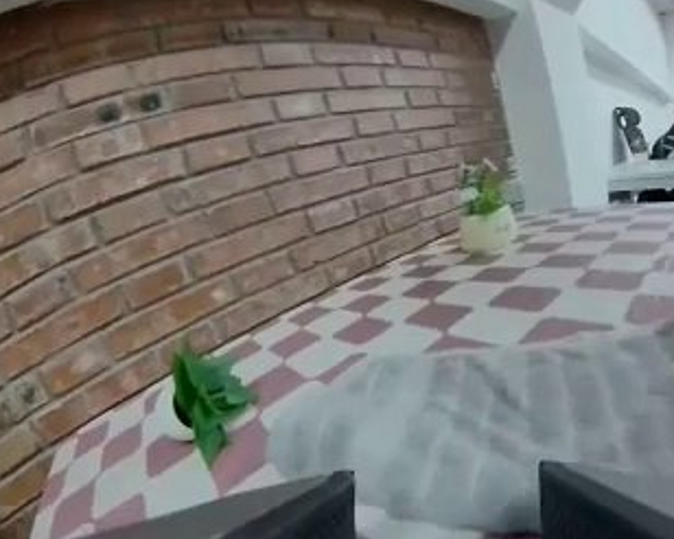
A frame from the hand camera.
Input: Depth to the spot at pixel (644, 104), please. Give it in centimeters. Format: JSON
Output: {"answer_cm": 226.8}
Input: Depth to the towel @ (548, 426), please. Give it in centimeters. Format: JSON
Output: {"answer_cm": 17.0}
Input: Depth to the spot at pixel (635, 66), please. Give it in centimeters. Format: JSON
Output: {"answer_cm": 164.1}
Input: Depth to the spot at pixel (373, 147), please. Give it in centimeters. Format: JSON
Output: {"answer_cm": 78.4}
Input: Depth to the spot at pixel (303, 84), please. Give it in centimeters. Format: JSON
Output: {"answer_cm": 69.6}
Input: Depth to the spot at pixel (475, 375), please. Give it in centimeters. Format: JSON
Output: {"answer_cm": 25.5}
